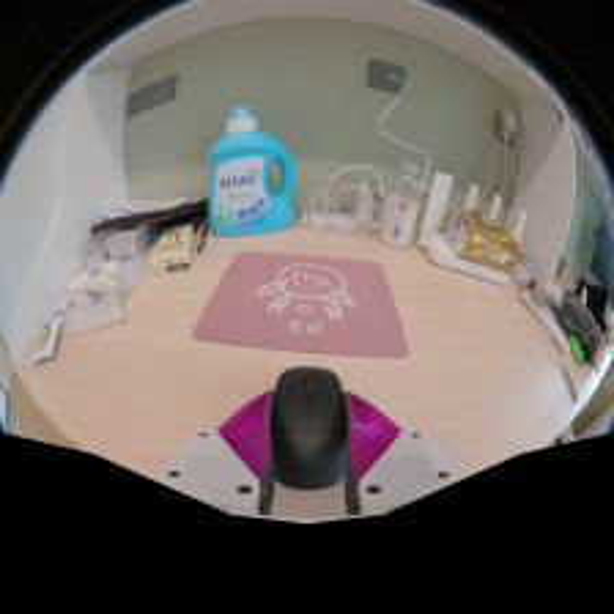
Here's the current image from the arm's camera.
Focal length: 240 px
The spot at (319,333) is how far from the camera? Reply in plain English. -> The spot at (319,333) has a depth from the camera of 282mm.
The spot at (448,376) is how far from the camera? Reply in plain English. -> The spot at (448,376) has a depth from the camera of 239mm.
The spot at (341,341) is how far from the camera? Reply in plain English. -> The spot at (341,341) has a depth from the camera of 274mm.
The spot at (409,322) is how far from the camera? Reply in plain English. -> The spot at (409,322) has a depth from the camera of 306mm.
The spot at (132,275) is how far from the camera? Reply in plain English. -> The spot at (132,275) has a depth from the camera of 325mm.
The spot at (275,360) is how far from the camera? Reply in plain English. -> The spot at (275,360) has a depth from the camera of 250mm.
